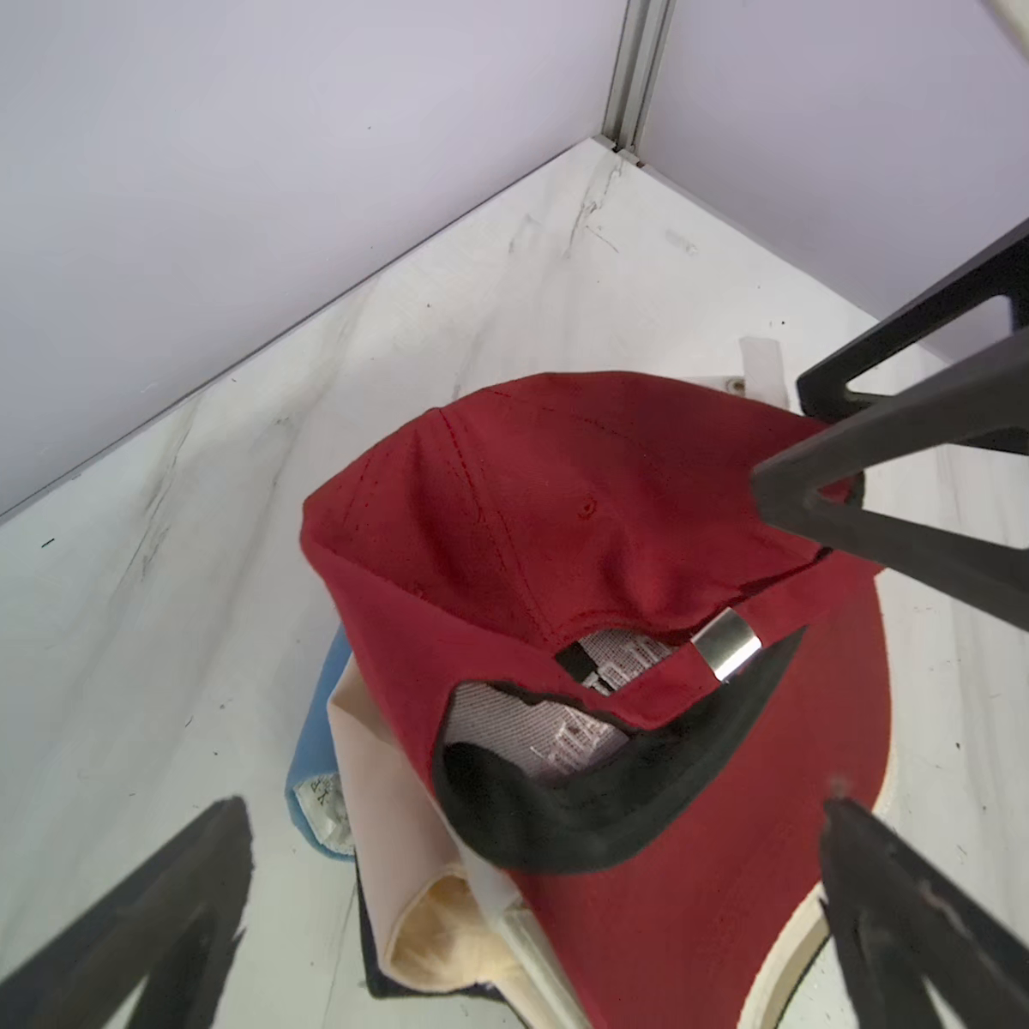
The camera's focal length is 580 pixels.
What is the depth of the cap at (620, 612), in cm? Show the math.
Actual span ≈ 21.4 cm
Endpoints: (513, 383), (773, 937)
Span in the image = √((773 − 513)² + (937 − 383)²) = 612 px
Depth = focal length × actual span ÷ span in the image = 580 × 21.4 ÷ 612 = 20.3 cm
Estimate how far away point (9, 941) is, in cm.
22.7
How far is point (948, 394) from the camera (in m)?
0.11
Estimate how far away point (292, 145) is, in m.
0.34
